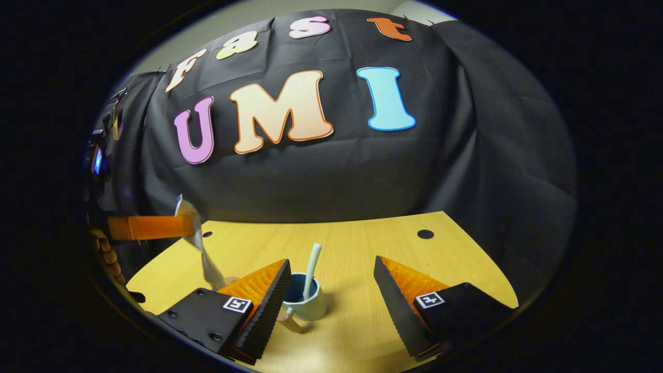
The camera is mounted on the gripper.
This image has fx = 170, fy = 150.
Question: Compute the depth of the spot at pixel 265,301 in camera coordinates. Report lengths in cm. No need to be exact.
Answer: 7 cm

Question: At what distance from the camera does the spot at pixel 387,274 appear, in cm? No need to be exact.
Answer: 11 cm

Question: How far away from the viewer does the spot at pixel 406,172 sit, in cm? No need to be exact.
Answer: 55 cm

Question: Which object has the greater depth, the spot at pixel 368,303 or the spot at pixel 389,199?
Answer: The spot at pixel 389,199

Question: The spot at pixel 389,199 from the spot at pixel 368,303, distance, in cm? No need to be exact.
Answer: 43 cm

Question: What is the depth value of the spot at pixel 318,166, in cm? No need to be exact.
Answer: 56 cm

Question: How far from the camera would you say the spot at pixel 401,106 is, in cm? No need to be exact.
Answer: 46 cm

